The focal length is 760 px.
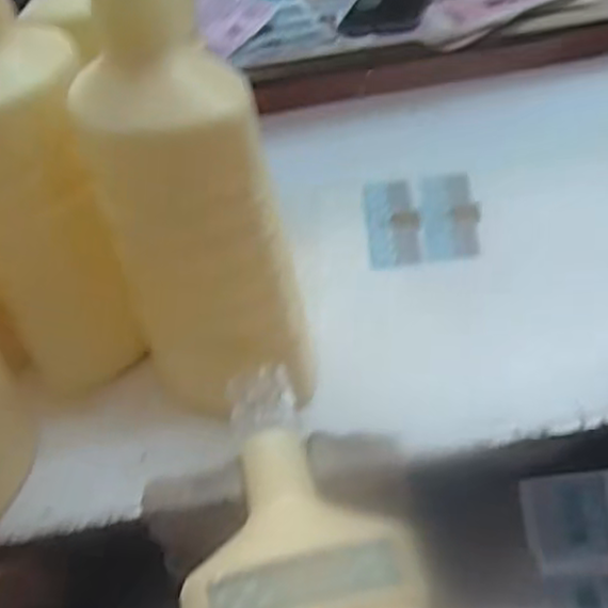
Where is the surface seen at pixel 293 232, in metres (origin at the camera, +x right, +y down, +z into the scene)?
(-0.007, -0.049, 0.519)

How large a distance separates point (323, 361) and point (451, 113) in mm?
268

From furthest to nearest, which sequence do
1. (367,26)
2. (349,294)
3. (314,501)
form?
(367,26)
(349,294)
(314,501)

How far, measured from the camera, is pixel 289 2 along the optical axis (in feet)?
2.555

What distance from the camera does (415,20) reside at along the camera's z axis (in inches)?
27.46

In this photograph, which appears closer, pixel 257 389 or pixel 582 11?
pixel 257 389

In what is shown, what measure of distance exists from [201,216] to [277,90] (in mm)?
327

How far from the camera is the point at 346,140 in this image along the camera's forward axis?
0.594 m

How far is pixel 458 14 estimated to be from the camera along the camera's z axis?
0.691m

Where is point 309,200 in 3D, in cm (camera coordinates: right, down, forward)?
(0.4, -7.4, 54.5)

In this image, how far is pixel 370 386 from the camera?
0.417 meters

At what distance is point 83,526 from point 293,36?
50.8 cm

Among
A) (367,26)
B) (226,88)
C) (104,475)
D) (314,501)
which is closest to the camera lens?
(226,88)

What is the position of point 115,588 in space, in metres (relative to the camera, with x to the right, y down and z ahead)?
(-0.114, 0.173, 0.471)

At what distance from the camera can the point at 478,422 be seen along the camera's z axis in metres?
0.382

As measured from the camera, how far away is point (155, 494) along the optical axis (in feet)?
1.153

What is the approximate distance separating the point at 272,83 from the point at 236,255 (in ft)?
1.106

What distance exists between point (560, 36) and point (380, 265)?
12.86 inches

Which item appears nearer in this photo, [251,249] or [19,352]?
[251,249]

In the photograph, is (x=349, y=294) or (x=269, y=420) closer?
(x=269, y=420)

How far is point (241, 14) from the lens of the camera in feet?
2.446

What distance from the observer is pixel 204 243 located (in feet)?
1.167

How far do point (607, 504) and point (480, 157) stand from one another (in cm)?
25.6
